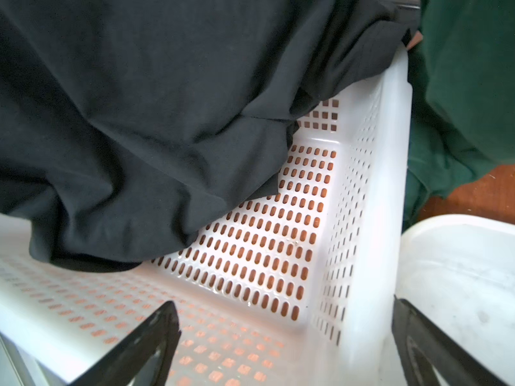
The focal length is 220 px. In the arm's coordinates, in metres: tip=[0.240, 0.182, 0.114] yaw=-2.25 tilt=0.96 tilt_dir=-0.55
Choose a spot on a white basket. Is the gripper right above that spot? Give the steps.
White basket: pixel (281, 283)
Where the gripper would land: (309, 313)
Error right in the picture ≈ -0.027 m
Error up in the picture ≈ 0.023 m
Picture right, in the arm's axes = (cos(yaw), sin(yaw)) = (cos(-2.25), sin(-2.25)) = (-0.628, -0.778)
Picture up, in the arm's axes = (-sin(yaw), cos(yaw)) = (0.778, -0.628)
Move = error right × picture right + error up × picture up = -0.027 × (-0.628, -0.778) + 0.023 × (0.778, -0.628) = (0.035, 0.007) m
Target = tip + move = (0.240, 0.182) + (0.035, 0.007) = (0.275, 0.189) m
Distance to move = √(0.035² + 0.007²) = 0.036 m
Lined up (within 0.02 m)? 0.036 ≥ 0.02, so no
